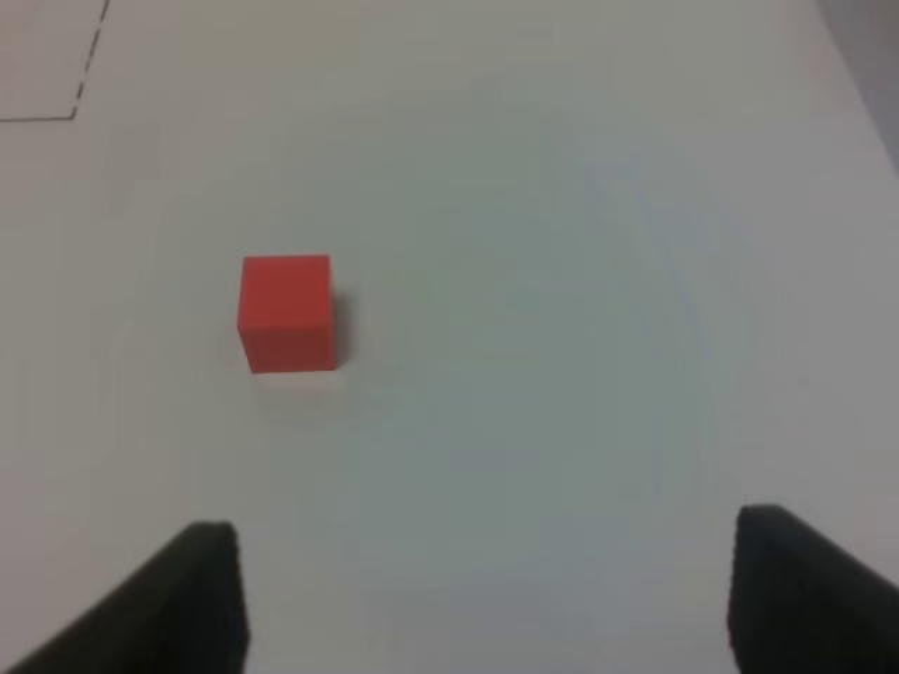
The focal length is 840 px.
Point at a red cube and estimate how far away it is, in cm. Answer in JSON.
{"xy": [288, 313], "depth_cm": 38.1}
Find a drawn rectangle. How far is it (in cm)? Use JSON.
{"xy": [75, 115], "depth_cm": 51.7}
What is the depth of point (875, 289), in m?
0.436
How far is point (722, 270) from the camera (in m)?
0.445
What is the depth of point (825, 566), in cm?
9.7
